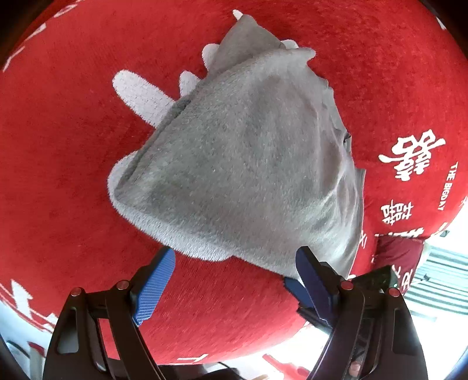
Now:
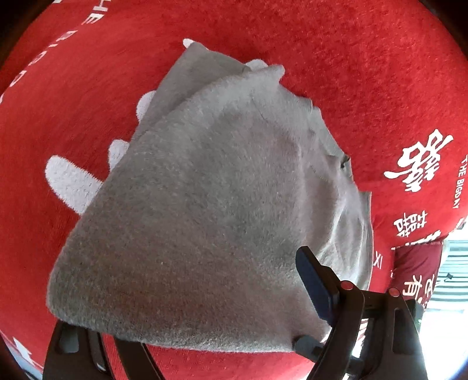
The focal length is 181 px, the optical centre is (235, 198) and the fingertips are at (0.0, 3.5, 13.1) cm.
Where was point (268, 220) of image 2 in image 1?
[296, 156]
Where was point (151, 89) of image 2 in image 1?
[211, 41]
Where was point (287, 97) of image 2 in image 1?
[310, 74]
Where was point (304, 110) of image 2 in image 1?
[321, 88]
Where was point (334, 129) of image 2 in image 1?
[342, 108]
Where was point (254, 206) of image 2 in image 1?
[288, 144]
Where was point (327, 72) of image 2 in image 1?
[345, 62]
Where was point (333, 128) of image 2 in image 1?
[341, 107]
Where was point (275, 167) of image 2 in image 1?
[302, 121]
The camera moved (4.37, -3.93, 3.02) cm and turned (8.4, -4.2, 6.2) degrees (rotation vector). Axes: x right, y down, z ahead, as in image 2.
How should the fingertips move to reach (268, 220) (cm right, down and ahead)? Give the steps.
Match in image 1: (296, 156)
Lens distortion: too large to triangulate
Depth ≈ 13.2 cm
Right of the camera = (x − centre x) × depth / focal length = (268 − 235) × 13.2 / 181 = 2.4 cm
Down from the camera = (y − centre y) × depth / focal length = (220 − 198) × 13.2 / 181 = 1.6 cm
Offset = (right, down, depth) − fingertips = (2.4, 1.6, 13.2) − (0.0, 3.5, 13.1) = (2.4, -1.9, 0.1) cm
Between the fingers? maybe
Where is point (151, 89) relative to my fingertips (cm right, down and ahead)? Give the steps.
Match in image 1: (211, 41)
Lens distortion: too large to triangulate
Depth ≈ 12.3 cm
Right of the camera ≈ -7.3 cm
Down from the camera ≈ -9.5 cm
Offset = (right, down, depth) − fingertips = (-7.3, -9.5, 12.3) − (0.0, 3.5, 13.1) = (-7.3, -13.0, -0.8) cm
Between the fingers? no
